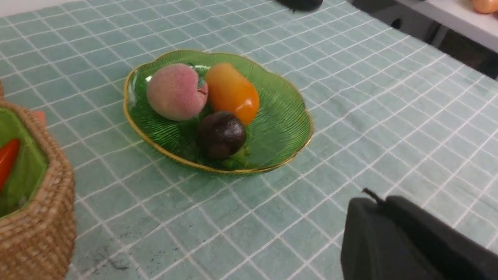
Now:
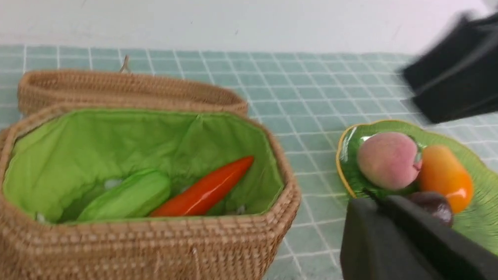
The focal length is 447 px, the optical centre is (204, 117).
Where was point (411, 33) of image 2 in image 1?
out of view
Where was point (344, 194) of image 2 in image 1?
[142, 141]
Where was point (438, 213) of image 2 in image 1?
[229, 130]
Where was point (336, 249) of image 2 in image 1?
[146, 198]
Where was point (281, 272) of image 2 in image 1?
[93, 246]
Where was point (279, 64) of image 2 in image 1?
[49, 21]
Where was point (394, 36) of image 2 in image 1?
out of view
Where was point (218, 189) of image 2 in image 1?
out of view
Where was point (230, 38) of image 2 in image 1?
out of view
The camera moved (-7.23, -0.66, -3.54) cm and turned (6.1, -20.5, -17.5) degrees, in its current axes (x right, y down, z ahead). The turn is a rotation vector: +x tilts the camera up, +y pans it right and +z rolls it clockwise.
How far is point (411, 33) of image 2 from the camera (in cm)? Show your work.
In image 1: out of view, so can't triangulate
Depth ≈ 90.4 cm
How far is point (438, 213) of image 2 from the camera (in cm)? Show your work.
In image 1: (229, 130)
Lens distortion: small
Without the rotation = (229, 130) rotated by (-6.1, 20.5, 17.5) degrees = (385, 215)
Parallax in x = 385 - 438 = -53 px
Pixels from centre = 385 - 204 = 181 px
Depth = (focal length · move right - pixels from centre · move ahead) / parallax = (447 · (-7.23) - 181 · (-3.54)) / (-53) = (-3231.81 - (-640.74)) / (-53) = -2591.07 / (-53) = 48.9 cm
